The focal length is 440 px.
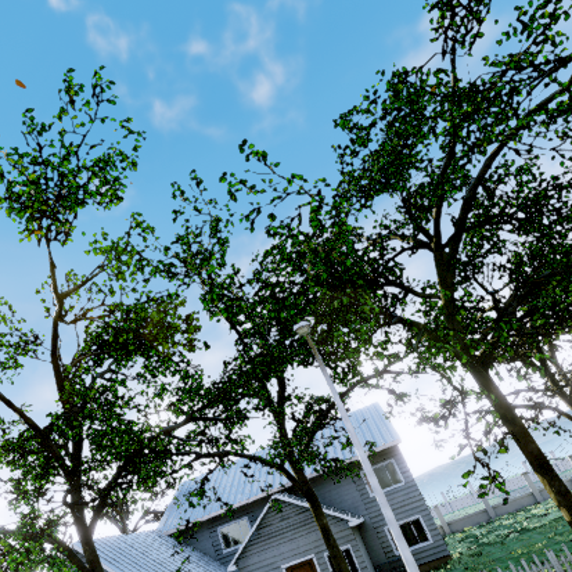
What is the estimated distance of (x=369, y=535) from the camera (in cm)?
2287

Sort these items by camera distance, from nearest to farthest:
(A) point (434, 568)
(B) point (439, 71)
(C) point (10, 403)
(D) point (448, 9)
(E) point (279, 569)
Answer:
(B) point (439, 71) < (D) point (448, 9) < (C) point (10, 403) < (E) point (279, 569) < (A) point (434, 568)

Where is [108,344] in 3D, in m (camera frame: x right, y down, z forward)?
(-6.46, 2.18, 15.35)

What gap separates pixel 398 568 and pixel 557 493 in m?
14.0

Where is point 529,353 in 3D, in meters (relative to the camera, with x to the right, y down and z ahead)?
(4.53, 1.35, 8.70)

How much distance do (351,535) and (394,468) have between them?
16.2ft

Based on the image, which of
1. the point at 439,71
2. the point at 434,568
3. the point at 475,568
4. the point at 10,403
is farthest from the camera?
the point at 434,568

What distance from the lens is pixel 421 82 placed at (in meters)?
8.36

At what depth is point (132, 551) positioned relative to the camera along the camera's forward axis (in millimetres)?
19766

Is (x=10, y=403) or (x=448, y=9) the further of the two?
(x=10, y=403)

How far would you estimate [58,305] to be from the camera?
40.6 feet

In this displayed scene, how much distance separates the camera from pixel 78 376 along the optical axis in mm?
12113

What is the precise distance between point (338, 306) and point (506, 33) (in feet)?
26.4

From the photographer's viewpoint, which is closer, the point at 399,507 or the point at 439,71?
the point at 439,71

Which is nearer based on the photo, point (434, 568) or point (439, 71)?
point (439, 71)

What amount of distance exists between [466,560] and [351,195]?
18442 millimetres

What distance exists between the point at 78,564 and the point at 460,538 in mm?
24286

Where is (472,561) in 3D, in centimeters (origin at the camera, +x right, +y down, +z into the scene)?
(871, 1311, 2056)

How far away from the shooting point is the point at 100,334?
1595 cm

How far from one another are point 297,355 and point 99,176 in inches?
302

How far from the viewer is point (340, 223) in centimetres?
826

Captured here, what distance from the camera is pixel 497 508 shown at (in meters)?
32.0

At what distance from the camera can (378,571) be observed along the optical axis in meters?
22.1
